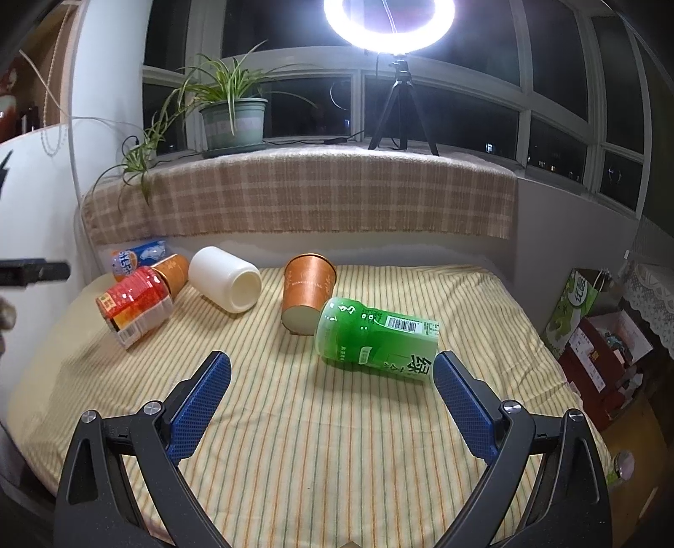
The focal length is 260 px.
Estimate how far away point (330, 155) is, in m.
0.36
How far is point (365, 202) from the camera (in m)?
0.40
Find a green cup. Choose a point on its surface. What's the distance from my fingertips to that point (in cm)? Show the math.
Where the fingertips would meet: at (334, 352), depth ≈ 12.9 cm
Green cup: at (377, 339), depth ≈ 23.0 cm
Forward = object depth - fingertip depth = 23.0 - 12.9 = 10.1 cm
Right of the fingertips ≈ 4.1 cm
Down from the fingertips ≈ 1.7 cm
Distance = sqrt(forward^2 + right^2 + down^2) = sqrt(10.1^2 + 4.1^2 + 1.7^2) = 11.0 cm
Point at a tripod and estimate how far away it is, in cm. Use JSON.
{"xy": [397, 86], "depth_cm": 36.5}
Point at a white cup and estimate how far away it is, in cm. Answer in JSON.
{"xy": [226, 278], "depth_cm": 30.2}
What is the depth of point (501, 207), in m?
0.39
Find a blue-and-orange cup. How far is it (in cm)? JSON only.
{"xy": [137, 257], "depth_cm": 38.6}
